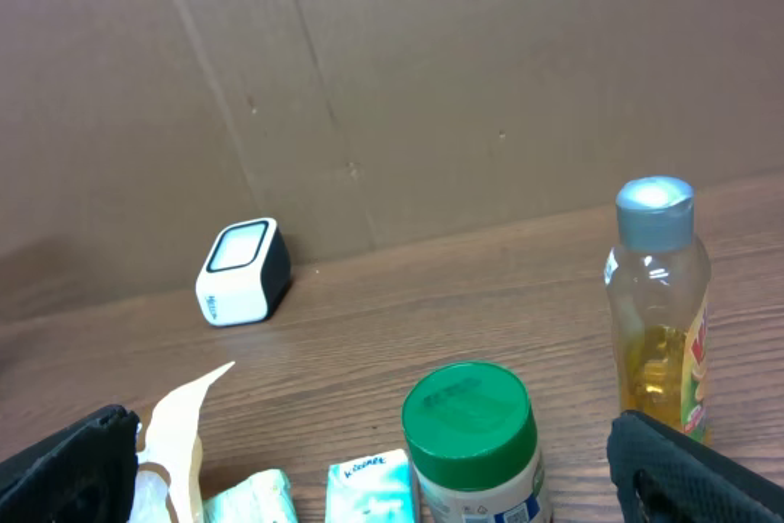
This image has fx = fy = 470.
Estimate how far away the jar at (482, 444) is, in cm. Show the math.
Physical span ≈ 6.2 cm
Edge pixels: (410, 458), (537, 435)
Span in the image = √((537 - 410)² + (458 - 435)²) = 129 px
Depth = focal length × physical span / span in the image = 470 × 6.2 / 129 = 22.6 cm
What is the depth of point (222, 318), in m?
0.57
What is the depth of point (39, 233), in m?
0.76
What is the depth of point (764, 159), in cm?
52.9
